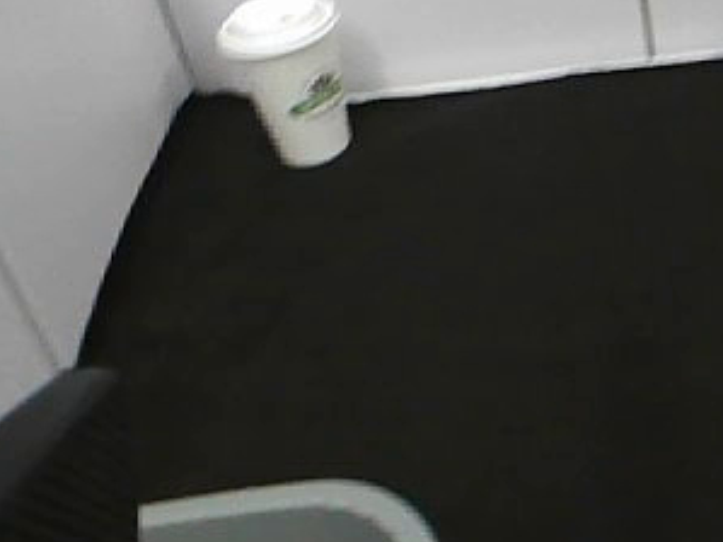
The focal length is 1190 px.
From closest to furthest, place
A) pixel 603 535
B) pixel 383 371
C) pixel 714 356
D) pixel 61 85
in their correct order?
pixel 603 535 → pixel 714 356 → pixel 383 371 → pixel 61 85

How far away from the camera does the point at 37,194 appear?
2.439ft

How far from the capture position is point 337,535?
15.98 inches

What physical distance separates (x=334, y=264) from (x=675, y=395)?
0.267 metres

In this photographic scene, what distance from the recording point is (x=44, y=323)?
73.2cm

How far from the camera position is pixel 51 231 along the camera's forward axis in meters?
0.758

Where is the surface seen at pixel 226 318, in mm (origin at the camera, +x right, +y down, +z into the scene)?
(-88, 30, 808)

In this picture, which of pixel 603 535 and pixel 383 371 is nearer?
pixel 603 535

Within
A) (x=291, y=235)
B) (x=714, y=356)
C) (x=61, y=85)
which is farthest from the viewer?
(x=291, y=235)

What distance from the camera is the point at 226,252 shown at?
0.870 metres

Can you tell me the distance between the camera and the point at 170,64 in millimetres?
1016

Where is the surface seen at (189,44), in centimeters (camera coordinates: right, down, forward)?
(-14.9, -19.6, 103.9)

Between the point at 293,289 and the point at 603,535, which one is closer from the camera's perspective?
the point at 603,535

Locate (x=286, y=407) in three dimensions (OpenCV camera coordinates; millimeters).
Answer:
(-43, 79, 725)

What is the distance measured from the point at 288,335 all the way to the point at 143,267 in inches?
6.07

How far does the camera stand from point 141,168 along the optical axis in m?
0.919

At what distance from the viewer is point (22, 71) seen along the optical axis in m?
0.747

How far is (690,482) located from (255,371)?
0.280 meters

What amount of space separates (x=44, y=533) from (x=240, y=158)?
889 mm

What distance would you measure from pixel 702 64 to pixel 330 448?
0.462 meters

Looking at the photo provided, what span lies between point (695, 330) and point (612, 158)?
199 millimetres

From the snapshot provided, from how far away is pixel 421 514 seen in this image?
2.083ft

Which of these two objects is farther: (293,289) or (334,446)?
(293,289)
